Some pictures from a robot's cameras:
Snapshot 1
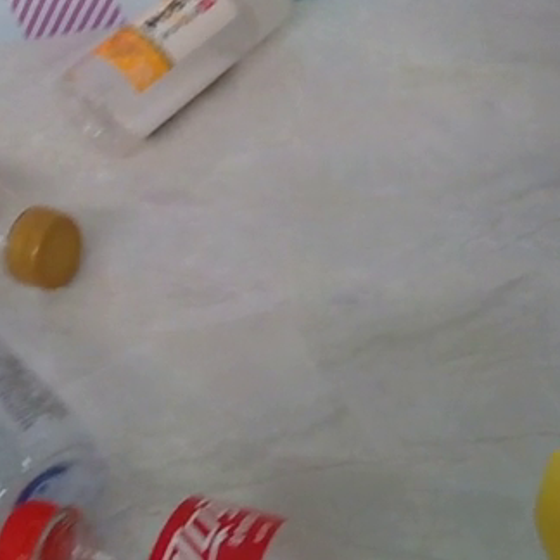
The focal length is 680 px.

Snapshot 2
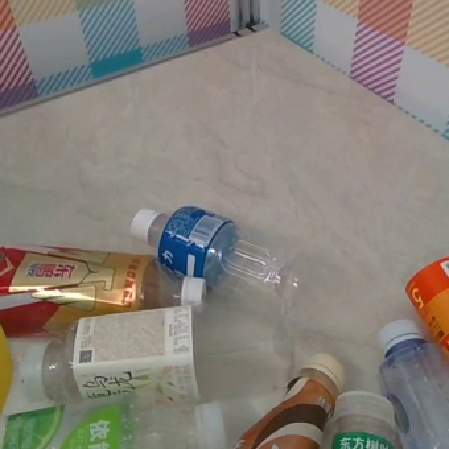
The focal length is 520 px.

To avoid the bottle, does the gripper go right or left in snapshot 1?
right
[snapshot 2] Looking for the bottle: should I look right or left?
right
